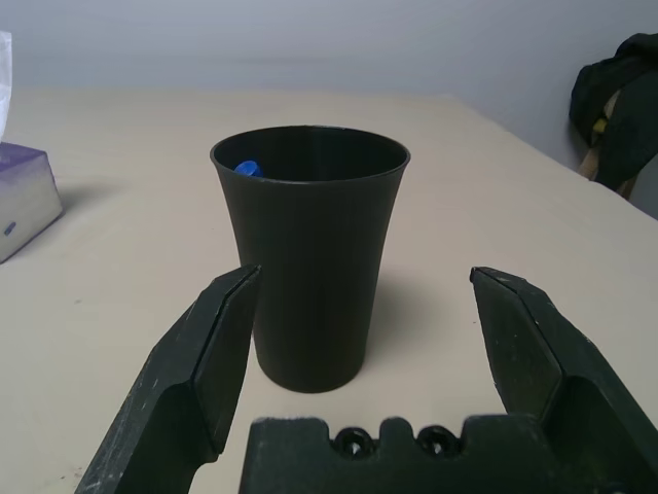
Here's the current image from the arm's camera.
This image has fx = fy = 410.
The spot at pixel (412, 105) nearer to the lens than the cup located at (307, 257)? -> no
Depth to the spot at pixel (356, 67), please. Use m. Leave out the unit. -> 1.226
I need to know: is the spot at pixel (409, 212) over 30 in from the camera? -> no
